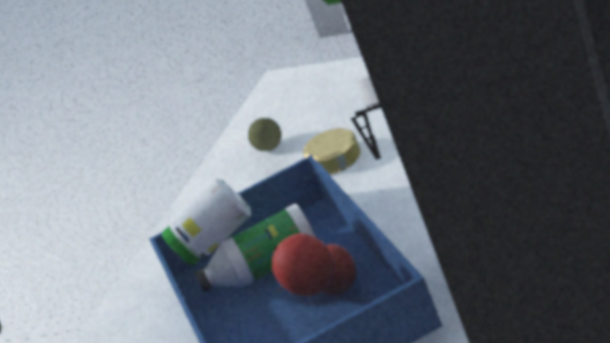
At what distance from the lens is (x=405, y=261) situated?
1321mm

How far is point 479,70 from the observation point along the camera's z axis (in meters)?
0.789

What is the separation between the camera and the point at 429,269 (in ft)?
4.654

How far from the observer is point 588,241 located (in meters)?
0.838

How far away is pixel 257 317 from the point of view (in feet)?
4.782

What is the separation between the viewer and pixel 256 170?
1.787m

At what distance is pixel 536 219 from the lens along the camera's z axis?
0.850 meters

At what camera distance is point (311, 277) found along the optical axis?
1.336 metres

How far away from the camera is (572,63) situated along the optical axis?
749mm
